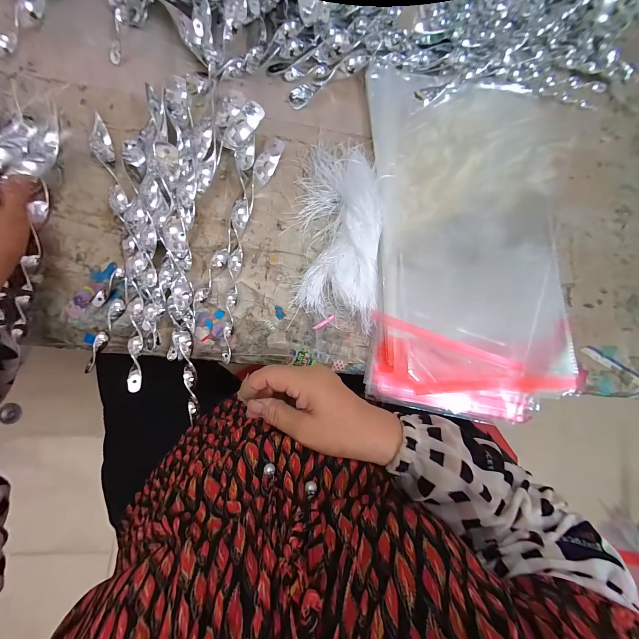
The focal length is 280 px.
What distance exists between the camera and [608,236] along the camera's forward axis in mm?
433

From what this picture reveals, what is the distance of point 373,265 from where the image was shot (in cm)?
35.0

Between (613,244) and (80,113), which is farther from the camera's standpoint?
(613,244)

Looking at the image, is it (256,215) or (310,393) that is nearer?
(310,393)

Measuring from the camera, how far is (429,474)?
0.223 m

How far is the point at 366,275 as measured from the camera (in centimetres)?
34.2

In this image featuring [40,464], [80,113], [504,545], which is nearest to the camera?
[504,545]

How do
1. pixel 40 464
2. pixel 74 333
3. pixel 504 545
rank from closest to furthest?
pixel 504 545 → pixel 74 333 → pixel 40 464

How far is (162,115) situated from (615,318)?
670 mm

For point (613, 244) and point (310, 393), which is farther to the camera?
point (613, 244)

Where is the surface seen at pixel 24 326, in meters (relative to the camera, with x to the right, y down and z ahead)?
(-0.308, 0.008, 0.291)

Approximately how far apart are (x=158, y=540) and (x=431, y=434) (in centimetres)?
23.9

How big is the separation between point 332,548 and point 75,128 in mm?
500

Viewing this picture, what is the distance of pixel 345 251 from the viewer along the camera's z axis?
1.119ft

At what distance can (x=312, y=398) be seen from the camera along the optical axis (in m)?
0.228

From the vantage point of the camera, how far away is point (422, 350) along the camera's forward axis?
339 millimetres

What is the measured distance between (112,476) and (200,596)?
0.308 m

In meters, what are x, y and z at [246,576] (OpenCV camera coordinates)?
(-0.044, 0.155, 0.168)

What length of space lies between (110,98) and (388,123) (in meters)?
0.349

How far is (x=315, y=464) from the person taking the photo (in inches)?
9.46

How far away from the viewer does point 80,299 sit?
12.08 inches

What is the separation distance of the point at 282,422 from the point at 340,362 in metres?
0.128

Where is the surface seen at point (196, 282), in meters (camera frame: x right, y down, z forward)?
(-0.145, -0.044, 0.326)
